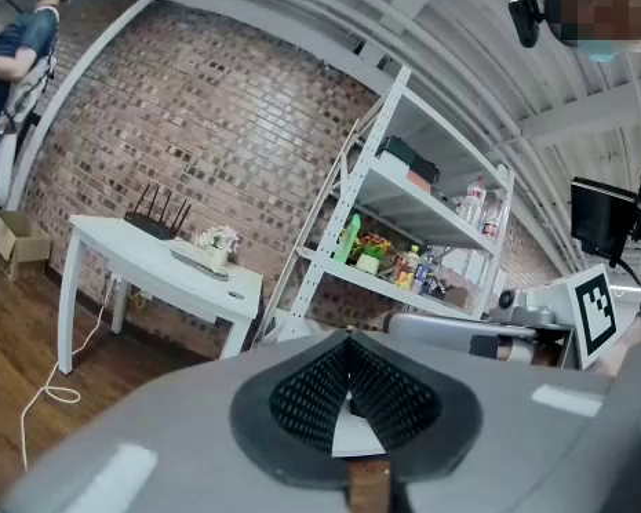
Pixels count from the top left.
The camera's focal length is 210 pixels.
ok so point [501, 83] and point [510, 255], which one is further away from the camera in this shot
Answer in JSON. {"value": "point [510, 255]"}
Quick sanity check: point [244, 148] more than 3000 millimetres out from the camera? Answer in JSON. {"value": false}
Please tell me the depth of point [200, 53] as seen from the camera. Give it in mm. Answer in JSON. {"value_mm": 984}
